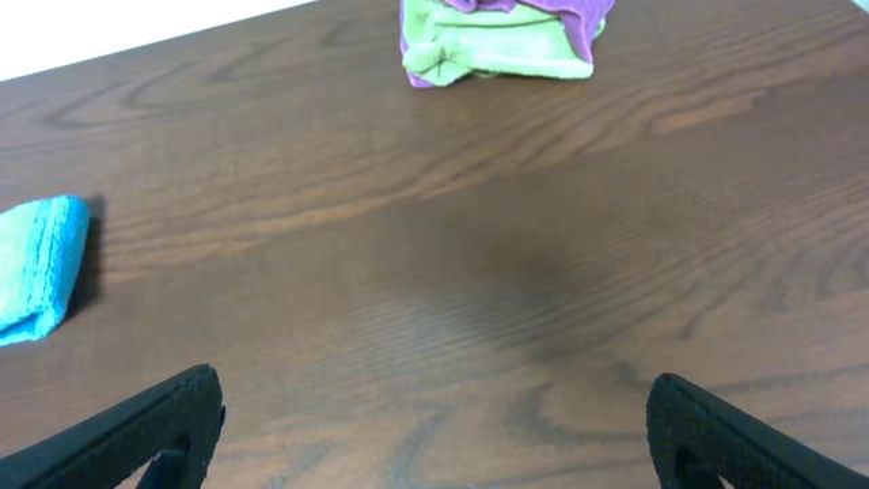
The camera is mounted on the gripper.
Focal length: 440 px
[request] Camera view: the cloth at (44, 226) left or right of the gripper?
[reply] Looks like left.
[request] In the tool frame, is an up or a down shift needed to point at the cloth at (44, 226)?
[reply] Go down.
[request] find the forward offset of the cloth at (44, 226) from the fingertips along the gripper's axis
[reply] 10.7 in in the pointing direction.
